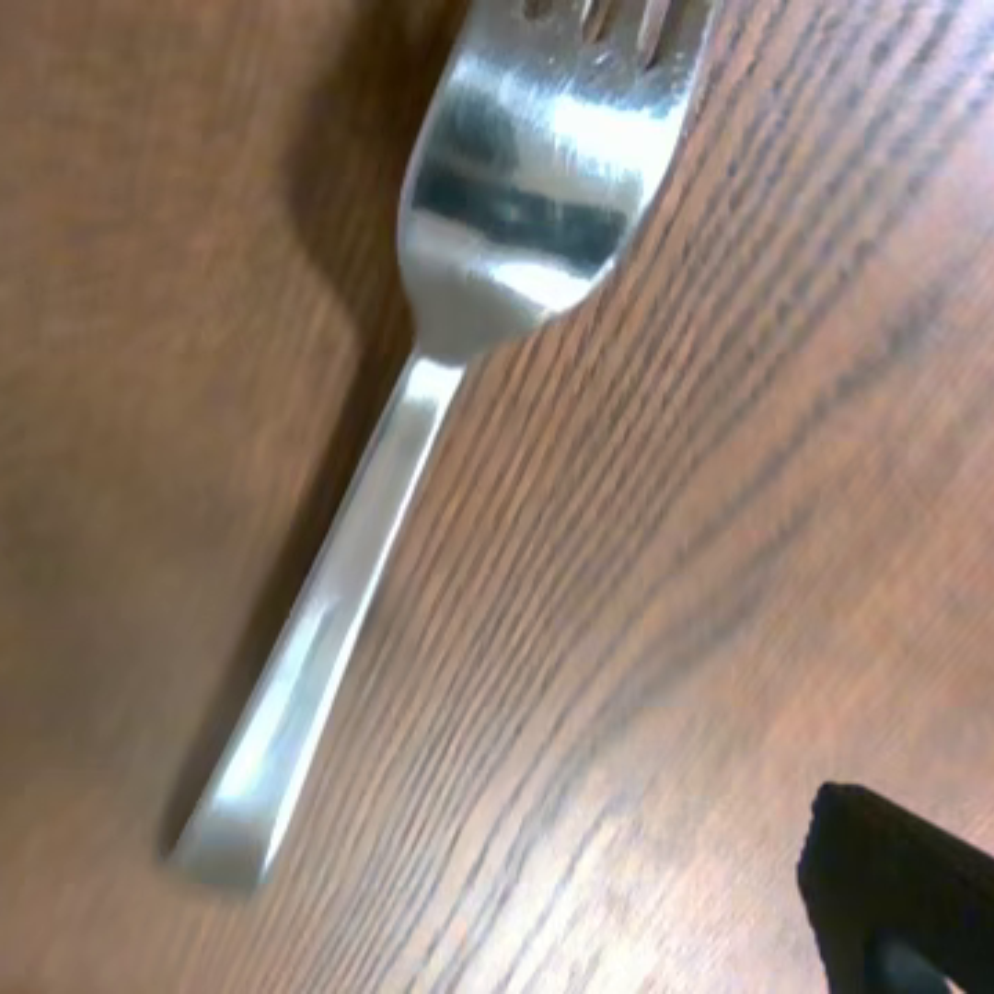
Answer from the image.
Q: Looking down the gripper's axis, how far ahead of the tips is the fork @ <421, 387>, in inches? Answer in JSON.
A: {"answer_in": 2.0}
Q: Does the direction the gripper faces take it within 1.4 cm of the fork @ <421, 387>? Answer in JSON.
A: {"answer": false}
